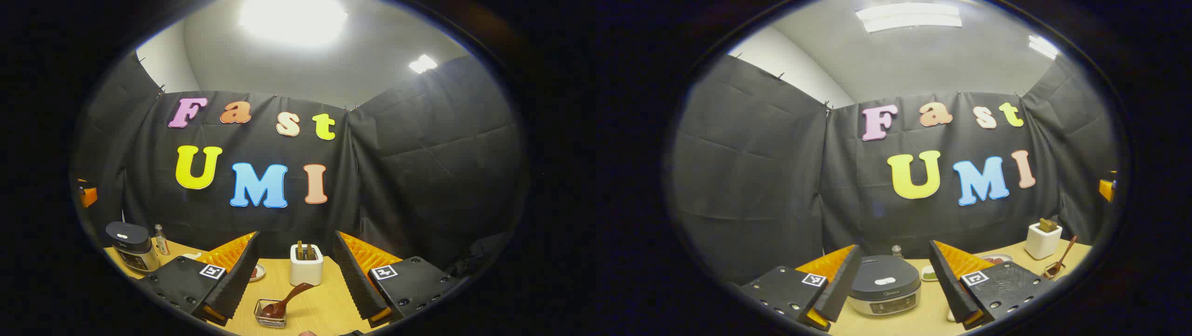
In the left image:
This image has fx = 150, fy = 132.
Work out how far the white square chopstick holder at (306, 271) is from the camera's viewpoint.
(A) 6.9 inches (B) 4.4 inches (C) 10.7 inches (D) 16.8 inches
(D)
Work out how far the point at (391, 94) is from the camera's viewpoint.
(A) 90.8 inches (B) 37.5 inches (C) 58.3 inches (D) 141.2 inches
(B)
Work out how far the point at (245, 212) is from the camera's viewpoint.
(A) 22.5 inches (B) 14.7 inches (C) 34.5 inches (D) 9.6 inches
(C)
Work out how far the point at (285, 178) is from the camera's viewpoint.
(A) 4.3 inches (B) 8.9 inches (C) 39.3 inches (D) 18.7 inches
(C)
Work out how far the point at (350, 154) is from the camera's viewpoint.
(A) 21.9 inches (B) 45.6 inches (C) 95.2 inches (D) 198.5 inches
(B)
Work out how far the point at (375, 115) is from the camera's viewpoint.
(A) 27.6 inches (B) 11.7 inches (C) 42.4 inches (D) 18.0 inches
(C)
